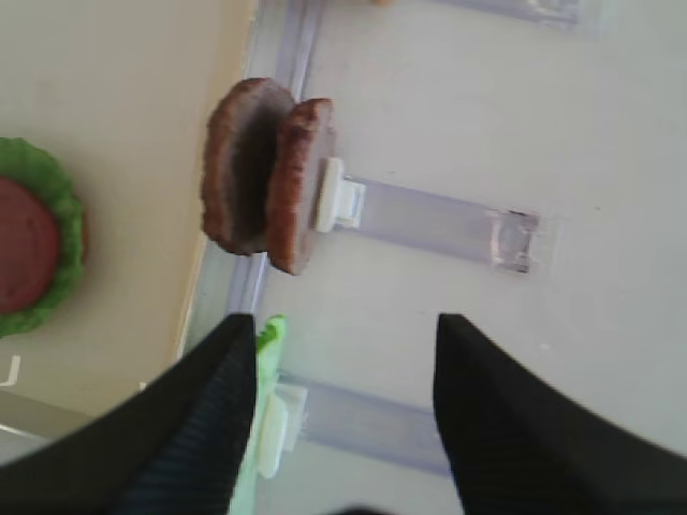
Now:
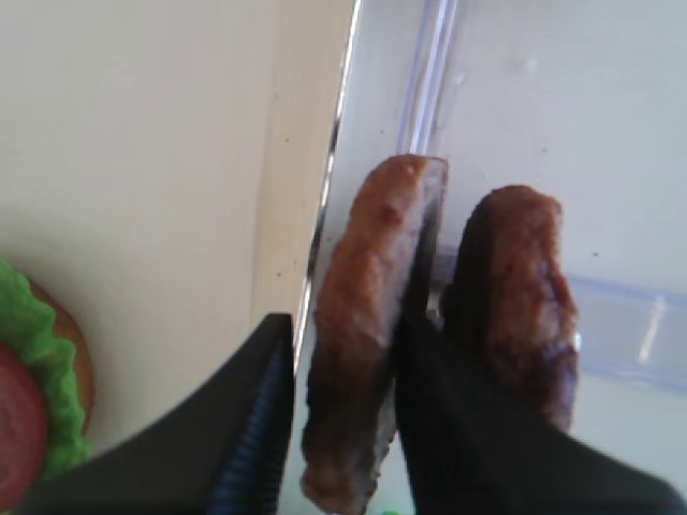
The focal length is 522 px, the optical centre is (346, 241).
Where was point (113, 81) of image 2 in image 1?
[123, 65]
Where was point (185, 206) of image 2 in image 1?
[156, 136]
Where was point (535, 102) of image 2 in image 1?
[353, 84]
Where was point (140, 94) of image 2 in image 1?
[137, 73]
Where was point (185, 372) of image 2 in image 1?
[146, 239]
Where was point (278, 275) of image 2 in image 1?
hidden
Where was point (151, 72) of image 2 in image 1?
[145, 61]
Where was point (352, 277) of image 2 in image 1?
[222, 106]
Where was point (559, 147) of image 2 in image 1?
[366, 108]
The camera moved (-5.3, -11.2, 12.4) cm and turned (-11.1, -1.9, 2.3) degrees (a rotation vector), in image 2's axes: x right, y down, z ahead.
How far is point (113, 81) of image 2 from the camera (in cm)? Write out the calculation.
Same point in image 1: (123, 65)
Lens distortion: small
With the camera's turn undone = (123, 65) rotated by (11.1, 1.9, -2.3) degrees = (115, -44)
Disparity in y = -44 − 81 = -125 px
Pixels from centre = -44 − 241 = -285 px
Depth = (focal length × move down − pixels from centre × move ahead) / disparity = (522 × (-11.2) − (-285) × 12.4) / (-125) = (-5846.4 − (-3534)) / (-125) = -2312.4 / (-125) = 18.5 cm
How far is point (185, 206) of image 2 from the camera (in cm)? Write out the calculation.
Same point in image 1: (156, 136)
Lens distortion: small
With the camera's turn undone = (156, 136) rotated by (11.1, 1.9, -2.3) degrees = (159, 35)
Disparity in y = 35 − 206 = -171 px
Pixels from centre = 35 − 241 = -206 px
Depth = (focal length × move down − pixels from centre × move ahead) / disparity = (522 × (-11.2) − (-206) × 12.4) / (-171) = (-5846.4 − (-2554.4)) / (-171) = -3292 / (-171) = 19.3 cm
